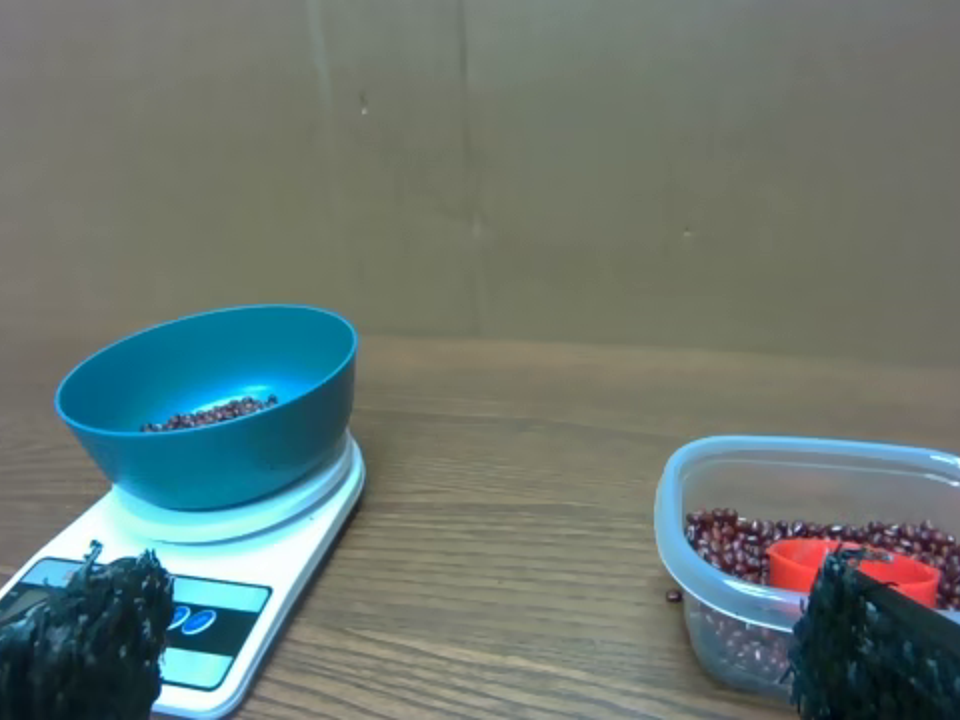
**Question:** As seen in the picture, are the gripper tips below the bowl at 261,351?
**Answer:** Yes

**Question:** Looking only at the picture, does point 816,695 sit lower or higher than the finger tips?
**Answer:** Lower

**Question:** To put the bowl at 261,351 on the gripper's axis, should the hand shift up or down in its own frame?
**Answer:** Down

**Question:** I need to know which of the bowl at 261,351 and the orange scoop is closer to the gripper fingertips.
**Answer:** The orange scoop

